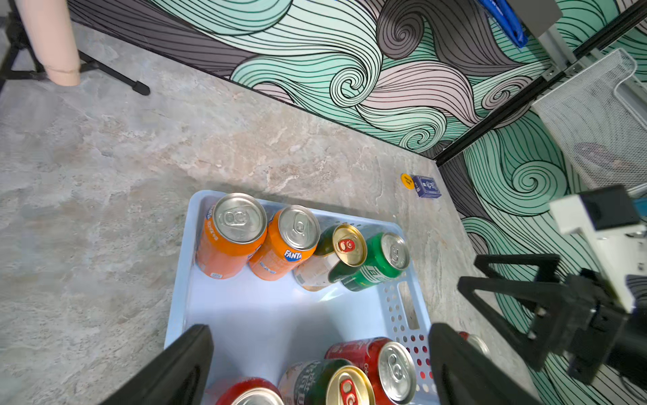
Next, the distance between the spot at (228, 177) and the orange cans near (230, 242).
19.1 centimetres
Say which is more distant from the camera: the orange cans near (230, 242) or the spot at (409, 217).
The spot at (409, 217)
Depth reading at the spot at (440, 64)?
56.9 centimetres
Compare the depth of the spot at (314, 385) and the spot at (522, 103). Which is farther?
The spot at (522, 103)
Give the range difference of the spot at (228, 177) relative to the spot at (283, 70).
-13.8 centimetres
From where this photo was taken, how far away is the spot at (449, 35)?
51.2 centimetres
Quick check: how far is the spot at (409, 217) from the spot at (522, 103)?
48.6 centimetres
